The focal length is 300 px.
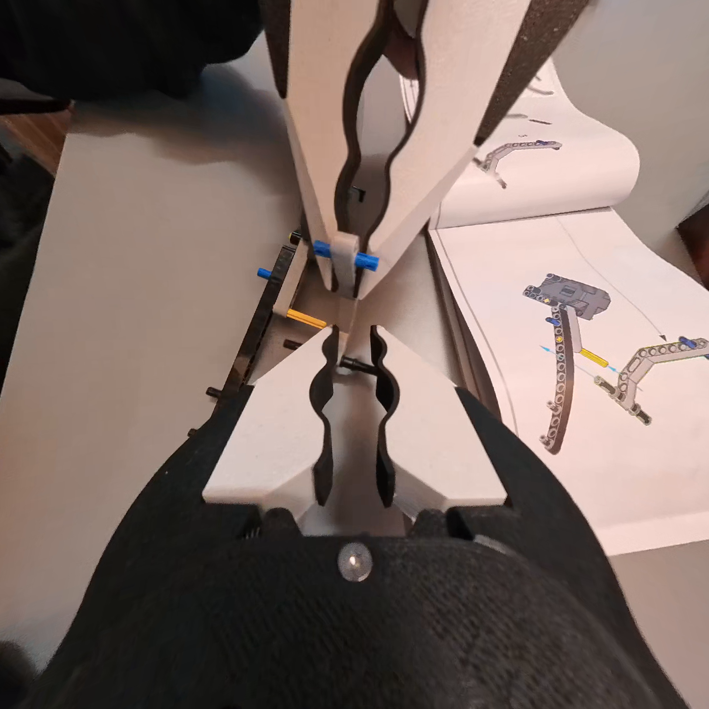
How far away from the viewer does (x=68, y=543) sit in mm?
151

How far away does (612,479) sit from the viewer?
0.140 meters

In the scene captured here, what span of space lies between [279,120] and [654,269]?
27.6 centimetres

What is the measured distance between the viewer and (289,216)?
20.9 cm

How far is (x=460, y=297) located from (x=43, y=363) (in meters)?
0.252

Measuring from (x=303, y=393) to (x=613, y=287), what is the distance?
0.594 ft

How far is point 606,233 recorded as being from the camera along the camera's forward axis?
19.0 cm

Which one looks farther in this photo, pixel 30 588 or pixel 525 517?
pixel 30 588

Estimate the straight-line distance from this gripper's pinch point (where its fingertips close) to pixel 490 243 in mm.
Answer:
111

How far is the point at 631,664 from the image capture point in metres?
0.042

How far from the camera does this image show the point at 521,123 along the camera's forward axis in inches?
8.23

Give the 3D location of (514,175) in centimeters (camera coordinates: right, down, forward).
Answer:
(9.8, -11.0, 18.3)

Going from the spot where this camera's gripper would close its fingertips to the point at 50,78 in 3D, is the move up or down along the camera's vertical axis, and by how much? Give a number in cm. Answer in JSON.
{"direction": "up", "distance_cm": 18.6}

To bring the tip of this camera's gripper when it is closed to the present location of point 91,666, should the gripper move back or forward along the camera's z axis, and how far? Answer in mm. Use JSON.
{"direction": "back", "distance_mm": 113}

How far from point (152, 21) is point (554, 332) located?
0.308 metres

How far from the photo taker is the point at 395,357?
107mm

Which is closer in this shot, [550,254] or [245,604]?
[245,604]

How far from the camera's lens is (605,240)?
0.187m

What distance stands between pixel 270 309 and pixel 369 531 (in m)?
0.128

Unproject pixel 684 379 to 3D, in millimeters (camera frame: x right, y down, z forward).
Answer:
(152, 11, 137)

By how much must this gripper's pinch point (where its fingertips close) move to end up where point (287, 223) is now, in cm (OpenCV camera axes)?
(-4.7, -7.7, 5.5)

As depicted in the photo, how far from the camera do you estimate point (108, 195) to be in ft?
0.713

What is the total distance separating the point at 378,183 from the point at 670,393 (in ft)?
0.680

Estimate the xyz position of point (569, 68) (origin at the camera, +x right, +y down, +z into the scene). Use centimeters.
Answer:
(17.9, -23.8, 24.8)

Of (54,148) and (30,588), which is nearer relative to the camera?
(30,588)

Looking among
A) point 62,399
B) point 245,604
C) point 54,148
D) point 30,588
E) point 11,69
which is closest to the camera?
point 245,604

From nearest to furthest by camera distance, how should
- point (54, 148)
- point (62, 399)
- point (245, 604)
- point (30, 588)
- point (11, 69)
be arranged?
1. point (245, 604)
2. point (30, 588)
3. point (62, 399)
4. point (11, 69)
5. point (54, 148)
